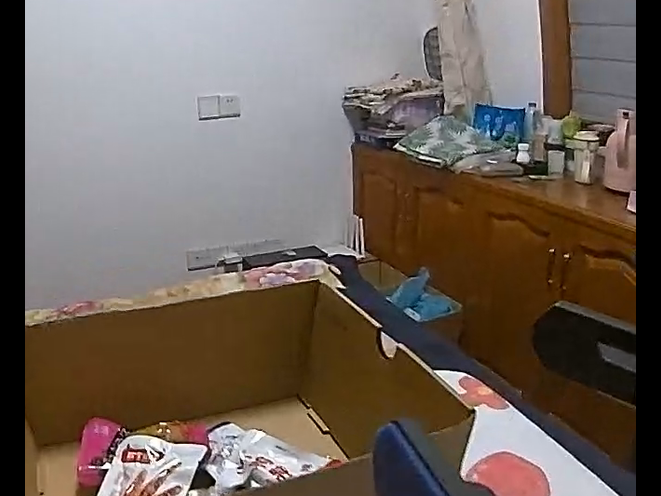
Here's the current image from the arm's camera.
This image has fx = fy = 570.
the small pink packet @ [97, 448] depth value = 1.4 feet
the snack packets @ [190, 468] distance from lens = 1.3 feet
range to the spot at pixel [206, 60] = 6.7 feet
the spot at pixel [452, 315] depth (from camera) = 6.4 feet
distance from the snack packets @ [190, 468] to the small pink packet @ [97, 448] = 0.3 feet
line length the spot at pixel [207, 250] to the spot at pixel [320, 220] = 1.7 feet
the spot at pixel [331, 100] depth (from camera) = 7.7 feet
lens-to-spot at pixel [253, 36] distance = 6.9 feet
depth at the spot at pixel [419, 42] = 8.1 feet
